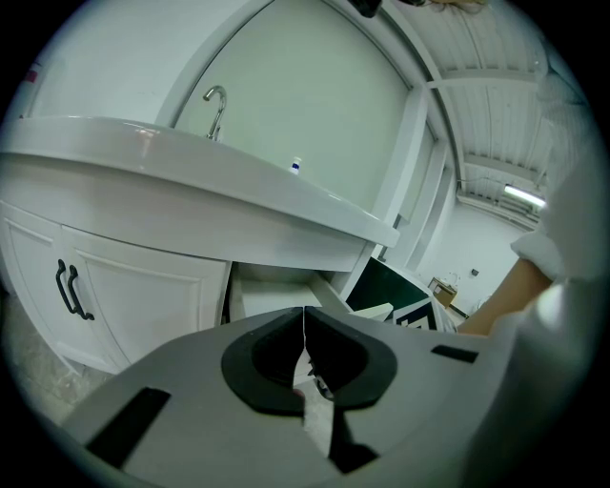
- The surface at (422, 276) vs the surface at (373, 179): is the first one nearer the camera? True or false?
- false
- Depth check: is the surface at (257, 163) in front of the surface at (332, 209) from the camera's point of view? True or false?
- true
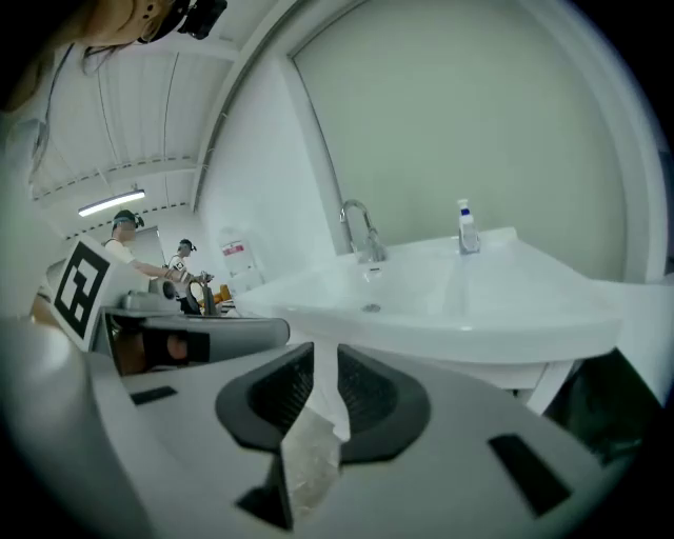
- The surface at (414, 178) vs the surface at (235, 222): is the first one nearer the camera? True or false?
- true
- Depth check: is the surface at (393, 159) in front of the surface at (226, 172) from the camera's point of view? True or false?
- true
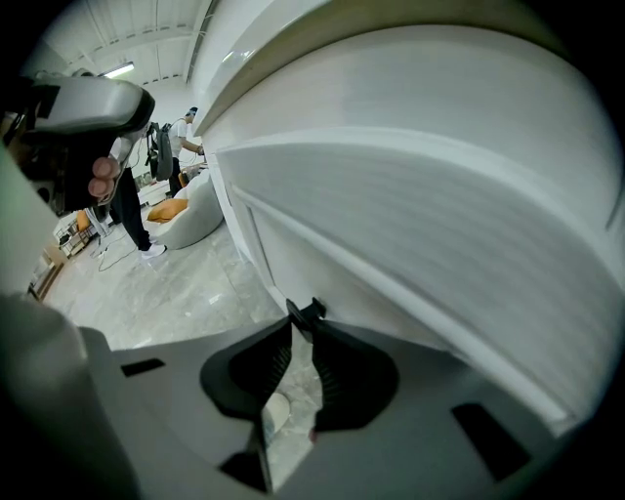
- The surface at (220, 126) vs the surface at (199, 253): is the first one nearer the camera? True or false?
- true
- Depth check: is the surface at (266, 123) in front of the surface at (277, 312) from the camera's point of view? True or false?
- true
